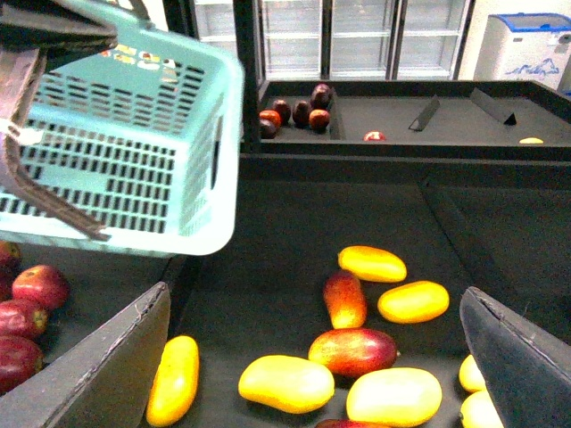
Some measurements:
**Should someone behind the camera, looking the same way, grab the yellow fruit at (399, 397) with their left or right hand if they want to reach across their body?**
Left

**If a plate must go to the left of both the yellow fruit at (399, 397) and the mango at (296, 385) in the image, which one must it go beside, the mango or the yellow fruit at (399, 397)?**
The mango

